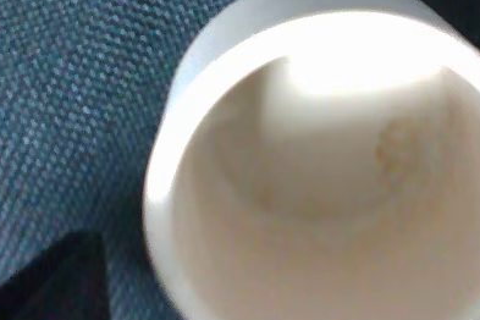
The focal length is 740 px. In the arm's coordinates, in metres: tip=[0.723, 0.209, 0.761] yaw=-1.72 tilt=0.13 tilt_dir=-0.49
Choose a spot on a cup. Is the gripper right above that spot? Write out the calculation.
Cup: at (342, 181)
Going straight down, the gripper lands at: (320, 279)
Gap right in the image ≈ 0.005 m
Gap up in the image ≈ 0.012 m
Image right, in the arm's axes = (cos(yaw), sin(yaw)) = (cos(-1.72), sin(-1.72)) = (-0.149, -0.989)
Image up, in the arm's axes = (-sin(yaw), cos(yaw)) = (0.989, -0.149)
Move = gap right × image right + gap up × image up = 0.005 × (-0.149, -0.989) + 0.012 × (0.989, -0.149) = (0.011, -0.007) m
New position = tip + move = (0.723, 0.209) + (0.011, -0.007) = (0.734, 0.202) m
Length of the move = √(0.011² + (-0.007)²) = 0.013 m
Lined up (within 0.02 m)? 0.013 < 0.02, so yes
